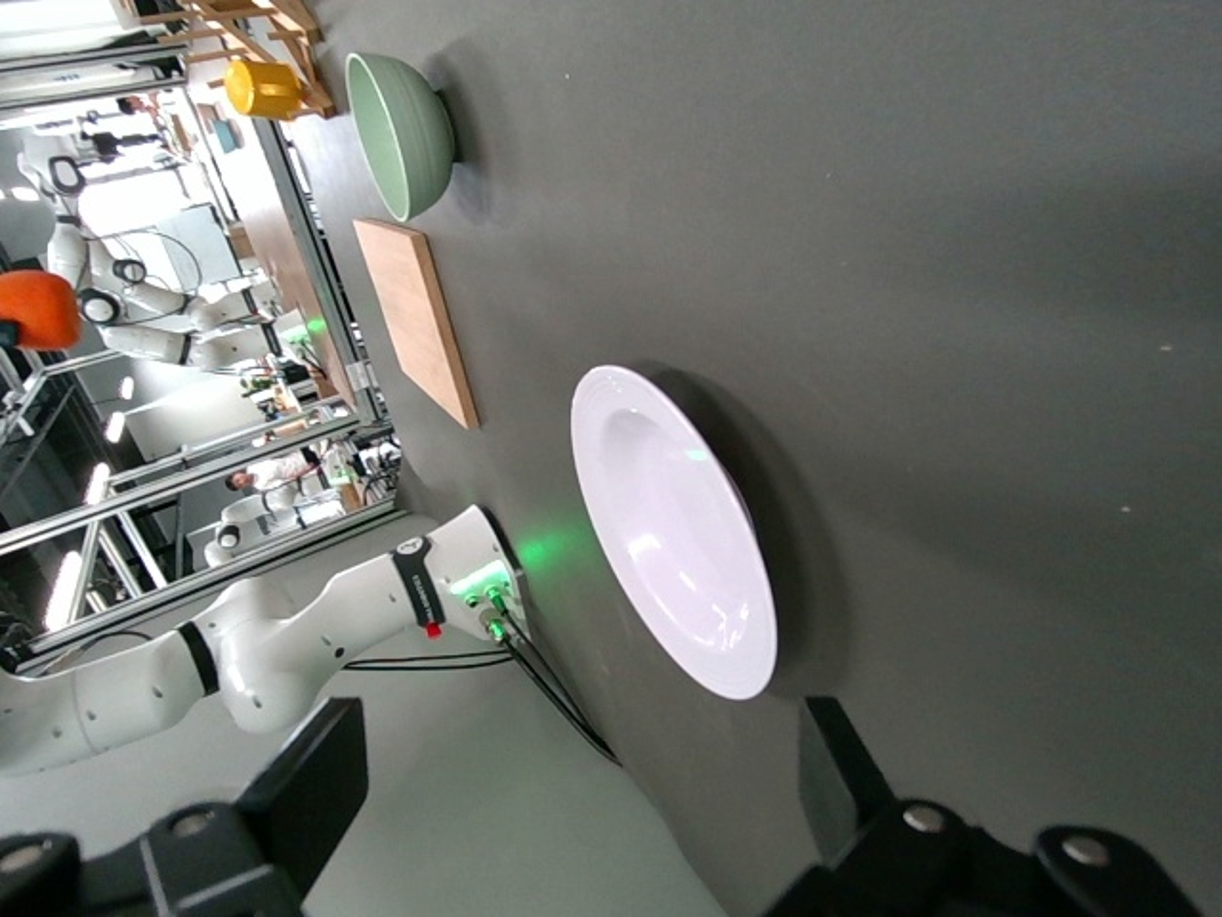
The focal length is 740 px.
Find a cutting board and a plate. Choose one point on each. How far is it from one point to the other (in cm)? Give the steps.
Cutting board: at (396, 253), depth ≈ 88.8 cm
Plate: at (669, 514), depth ≈ 49.4 cm
Offset in the image plane ≈ 41.5 cm
Depth offset = 88.8 − 49.4 = 39.4 cm
Distance = √(offset in the image plane² + depth offset²) = √(41.5² + 39.4²) = 57.2 cm
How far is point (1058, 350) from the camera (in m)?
0.221
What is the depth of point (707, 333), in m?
0.387
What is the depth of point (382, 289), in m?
1.049
